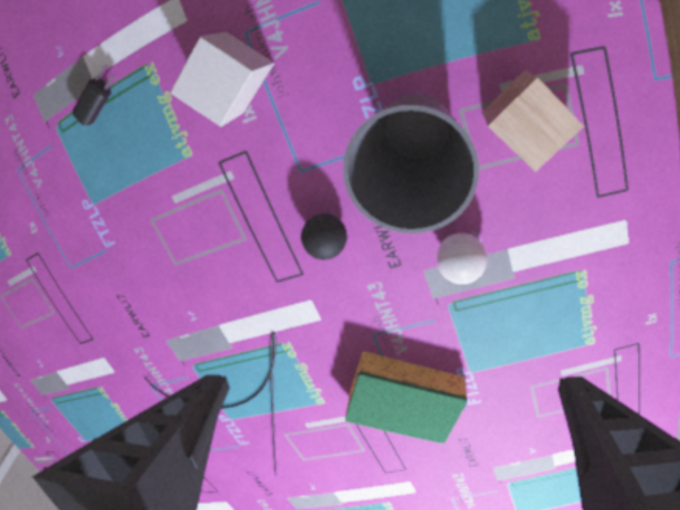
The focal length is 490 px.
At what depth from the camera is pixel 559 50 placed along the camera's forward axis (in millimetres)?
324

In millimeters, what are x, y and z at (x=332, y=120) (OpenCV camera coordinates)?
(-8, -108, 385)

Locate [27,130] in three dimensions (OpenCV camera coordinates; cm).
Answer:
(-33.2, -13.3, 43.3)

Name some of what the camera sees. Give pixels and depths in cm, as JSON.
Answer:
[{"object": "cube", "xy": [220, 76], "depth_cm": 33.3}, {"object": "charger", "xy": [93, 98], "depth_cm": 38.6}, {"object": "ball", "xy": [462, 258], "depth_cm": 37.8}, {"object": "cup", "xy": [411, 166], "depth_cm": 37.1}, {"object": "block", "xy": [532, 120], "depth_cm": 30.9}, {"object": "sponge", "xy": [406, 399], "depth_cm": 46.5}]

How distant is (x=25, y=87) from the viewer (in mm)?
410

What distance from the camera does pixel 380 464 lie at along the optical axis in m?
0.578

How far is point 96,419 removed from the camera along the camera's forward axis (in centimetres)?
63.7

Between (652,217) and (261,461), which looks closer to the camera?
(652,217)

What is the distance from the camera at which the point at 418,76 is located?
1.168ft

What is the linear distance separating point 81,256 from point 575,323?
1.730ft

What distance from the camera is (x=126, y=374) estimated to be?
573mm

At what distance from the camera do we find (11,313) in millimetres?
565

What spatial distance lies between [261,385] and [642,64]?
0.497 meters

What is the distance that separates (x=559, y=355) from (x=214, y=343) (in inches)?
14.54

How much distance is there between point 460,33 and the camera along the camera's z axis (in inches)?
13.15

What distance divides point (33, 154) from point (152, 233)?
0.545ft
